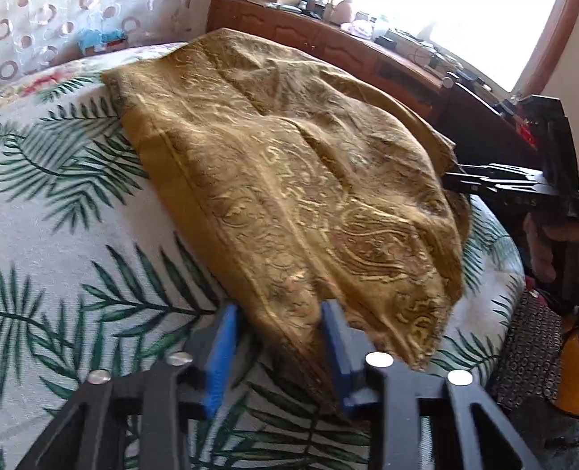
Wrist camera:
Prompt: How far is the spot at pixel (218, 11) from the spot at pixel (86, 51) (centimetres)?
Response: 99.9 centimetres

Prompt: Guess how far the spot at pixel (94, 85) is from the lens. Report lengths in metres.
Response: 0.205 metres

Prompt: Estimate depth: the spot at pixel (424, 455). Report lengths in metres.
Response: 0.093 metres

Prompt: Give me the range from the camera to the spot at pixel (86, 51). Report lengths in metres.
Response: 1.017 metres

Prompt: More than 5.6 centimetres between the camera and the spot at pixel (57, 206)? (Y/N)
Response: Y

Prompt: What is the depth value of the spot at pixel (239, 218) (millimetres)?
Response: 128 millimetres

